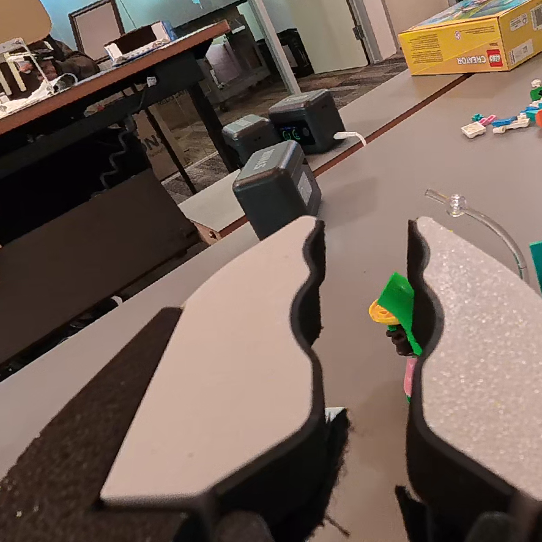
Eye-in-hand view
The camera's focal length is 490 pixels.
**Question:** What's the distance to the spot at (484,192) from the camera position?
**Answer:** I'd say 32.6cm.

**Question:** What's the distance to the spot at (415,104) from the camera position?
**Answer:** I'd say 56.3cm.

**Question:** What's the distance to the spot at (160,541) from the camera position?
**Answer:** I'd say 6.2cm.

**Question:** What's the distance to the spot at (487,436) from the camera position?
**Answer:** I'd say 6.6cm.

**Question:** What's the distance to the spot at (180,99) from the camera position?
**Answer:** I'd say 432.0cm.

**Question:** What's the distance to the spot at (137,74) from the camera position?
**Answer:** I'd say 165.8cm.

